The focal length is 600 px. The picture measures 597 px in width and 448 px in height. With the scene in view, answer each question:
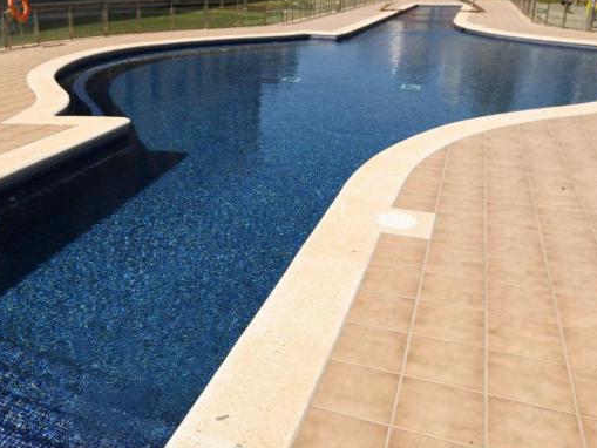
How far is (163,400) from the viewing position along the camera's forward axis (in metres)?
4.01

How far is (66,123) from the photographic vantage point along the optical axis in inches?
315

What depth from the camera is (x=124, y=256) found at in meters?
5.58

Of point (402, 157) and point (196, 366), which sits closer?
point (196, 366)

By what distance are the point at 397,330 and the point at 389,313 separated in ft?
0.57

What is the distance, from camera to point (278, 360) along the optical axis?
3.46 m

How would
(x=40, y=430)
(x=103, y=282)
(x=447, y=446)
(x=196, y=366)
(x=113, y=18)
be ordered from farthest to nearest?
(x=113, y=18) → (x=103, y=282) → (x=196, y=366) → (x=40, y=430) → (x=447, y=446)

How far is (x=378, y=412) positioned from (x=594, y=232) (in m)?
3.20

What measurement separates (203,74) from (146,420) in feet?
38.6

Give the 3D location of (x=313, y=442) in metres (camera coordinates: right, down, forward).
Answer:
(0.05, 1.01, 2.91)

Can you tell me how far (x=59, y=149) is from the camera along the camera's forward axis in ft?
22.5

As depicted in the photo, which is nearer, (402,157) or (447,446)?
(447,446)

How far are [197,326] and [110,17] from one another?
636 inches

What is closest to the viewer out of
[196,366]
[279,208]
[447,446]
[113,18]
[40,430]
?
[447,446]

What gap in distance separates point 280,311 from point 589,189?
406 centimetres

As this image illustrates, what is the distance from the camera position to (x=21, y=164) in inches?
247

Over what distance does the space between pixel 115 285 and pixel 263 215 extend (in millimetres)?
2039

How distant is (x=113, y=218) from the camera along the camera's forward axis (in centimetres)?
628

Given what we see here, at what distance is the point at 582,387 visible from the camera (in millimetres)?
3472

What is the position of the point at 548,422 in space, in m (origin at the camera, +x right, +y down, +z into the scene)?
(1.19, 0.96, 3.20)

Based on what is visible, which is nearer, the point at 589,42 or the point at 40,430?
the point at 40,430

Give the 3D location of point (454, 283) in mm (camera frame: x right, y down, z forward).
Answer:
(1059, 397, 4410)

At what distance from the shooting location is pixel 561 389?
3438 mm
